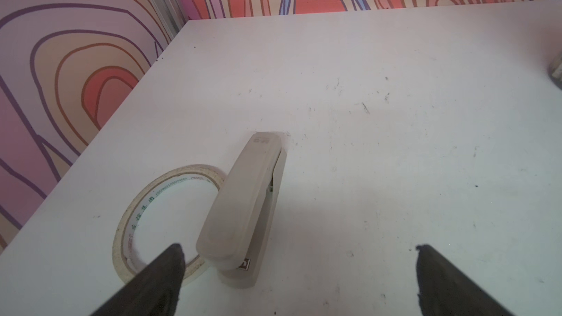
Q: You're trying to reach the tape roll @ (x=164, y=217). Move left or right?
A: I'd say left.
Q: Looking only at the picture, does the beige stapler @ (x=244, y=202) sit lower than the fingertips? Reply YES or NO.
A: NO.
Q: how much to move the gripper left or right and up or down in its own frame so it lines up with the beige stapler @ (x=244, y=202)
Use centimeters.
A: The gripper should go 3.6 cm to the left and 2.9 cm down.
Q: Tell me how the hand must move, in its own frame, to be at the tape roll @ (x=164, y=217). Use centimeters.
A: In the tool frame, the offset from the fingertips to the tape roll @ (x=164, y=217) is 11.2 cm to the left, 6.6 cm down and 8.1 cm forward.
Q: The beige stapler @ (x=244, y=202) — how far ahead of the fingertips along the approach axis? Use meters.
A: Looks like 0.058 m.
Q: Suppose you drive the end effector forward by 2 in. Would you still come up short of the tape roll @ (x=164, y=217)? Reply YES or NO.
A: YES
